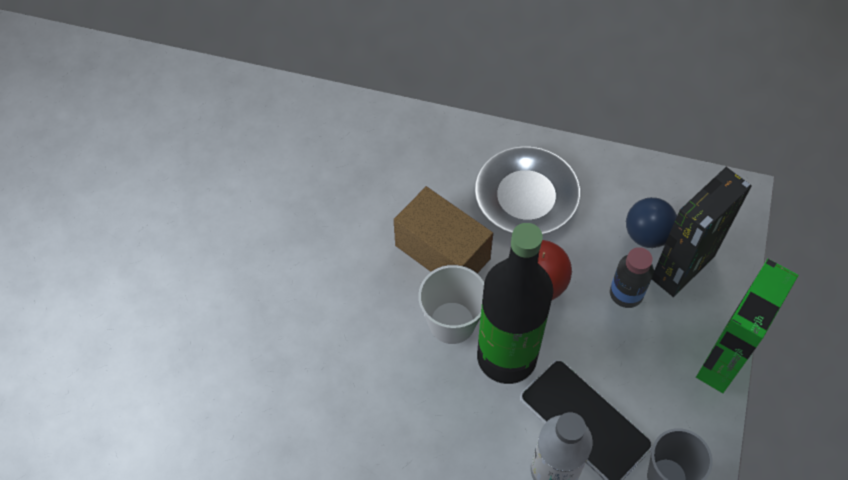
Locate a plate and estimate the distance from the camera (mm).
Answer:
[527, 189], 1339 mm

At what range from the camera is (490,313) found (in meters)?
1.06

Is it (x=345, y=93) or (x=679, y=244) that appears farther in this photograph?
(x=345, y=93)

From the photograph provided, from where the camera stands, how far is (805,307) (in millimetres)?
2179

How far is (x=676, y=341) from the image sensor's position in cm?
123.0

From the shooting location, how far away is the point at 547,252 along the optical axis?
1212mm

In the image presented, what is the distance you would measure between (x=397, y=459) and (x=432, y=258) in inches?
10.06

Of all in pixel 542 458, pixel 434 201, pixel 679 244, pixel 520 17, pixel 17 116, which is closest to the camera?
pixel 542 458

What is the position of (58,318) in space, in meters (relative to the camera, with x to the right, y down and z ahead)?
(-0.469, 0.101, 1.253)

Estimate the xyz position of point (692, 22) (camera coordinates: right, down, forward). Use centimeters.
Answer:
(71.3, -57.8, 259.4)

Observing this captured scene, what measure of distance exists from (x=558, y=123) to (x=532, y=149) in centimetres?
110.5

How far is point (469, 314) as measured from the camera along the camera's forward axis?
1247mm

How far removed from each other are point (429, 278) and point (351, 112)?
336mm

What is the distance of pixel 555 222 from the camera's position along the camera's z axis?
130.1cm

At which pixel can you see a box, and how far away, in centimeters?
(747,325), 105.6 centimeters

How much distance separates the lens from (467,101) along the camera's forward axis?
2471mm

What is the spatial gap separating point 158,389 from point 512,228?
49.6cm

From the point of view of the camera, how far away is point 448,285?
48.26 inches

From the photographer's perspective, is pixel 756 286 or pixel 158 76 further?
pixel 158 76
